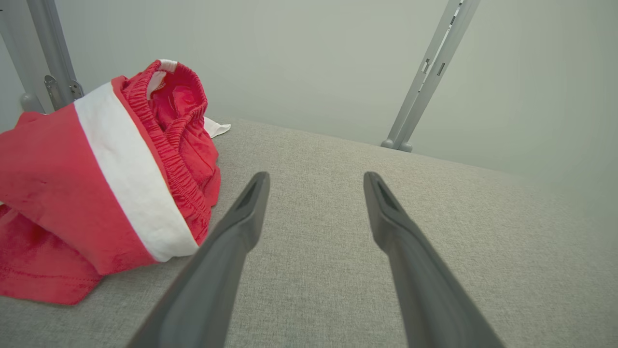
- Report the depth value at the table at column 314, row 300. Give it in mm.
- 193 millimetres or so.
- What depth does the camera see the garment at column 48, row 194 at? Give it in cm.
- It's about 14.5 centimetres away.
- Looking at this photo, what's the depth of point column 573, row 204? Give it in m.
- Depth: 0.440 metres.
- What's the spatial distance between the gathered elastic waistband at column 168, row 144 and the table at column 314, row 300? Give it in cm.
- The distance is about 17.5 centimetres.
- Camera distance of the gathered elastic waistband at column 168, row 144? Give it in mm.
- The depth is 193 millimetres.
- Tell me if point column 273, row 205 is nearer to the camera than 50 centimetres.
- yes
